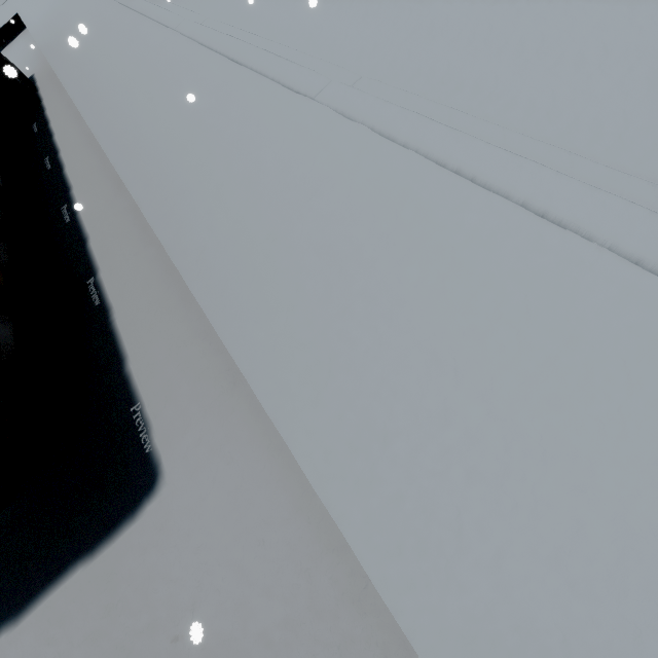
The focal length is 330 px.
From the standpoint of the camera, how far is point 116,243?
204 inches

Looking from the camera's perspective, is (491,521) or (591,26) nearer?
(491,521)

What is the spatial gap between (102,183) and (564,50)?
719cm

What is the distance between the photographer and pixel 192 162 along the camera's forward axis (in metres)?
4.38

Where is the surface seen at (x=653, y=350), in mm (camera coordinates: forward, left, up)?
(1860, -1834, -119)

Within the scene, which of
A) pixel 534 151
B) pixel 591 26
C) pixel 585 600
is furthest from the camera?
pixel 591 26

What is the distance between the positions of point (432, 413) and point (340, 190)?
7.39 feet

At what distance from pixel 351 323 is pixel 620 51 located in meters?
3.52

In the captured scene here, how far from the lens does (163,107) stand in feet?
17.5

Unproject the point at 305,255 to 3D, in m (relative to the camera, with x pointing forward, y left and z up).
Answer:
(3.04, 0.21, 0.68)

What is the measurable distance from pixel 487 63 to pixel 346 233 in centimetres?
257

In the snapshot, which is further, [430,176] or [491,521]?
[430,176]

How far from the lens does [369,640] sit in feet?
7.17

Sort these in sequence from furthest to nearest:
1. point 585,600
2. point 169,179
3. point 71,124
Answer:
point 71,124 → point 169,179 → point 585,600

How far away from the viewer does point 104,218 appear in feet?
18.4

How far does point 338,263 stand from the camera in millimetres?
2885

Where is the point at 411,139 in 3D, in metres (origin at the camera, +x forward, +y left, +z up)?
(3.07, -0.77, 1.77)

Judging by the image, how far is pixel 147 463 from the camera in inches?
133

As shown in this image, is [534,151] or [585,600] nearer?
[585,600]

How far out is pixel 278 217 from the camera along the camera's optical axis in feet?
11.1

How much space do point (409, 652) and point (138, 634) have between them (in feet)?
7.41

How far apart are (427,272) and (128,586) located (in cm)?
376

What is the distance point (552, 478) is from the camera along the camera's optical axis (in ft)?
5.92
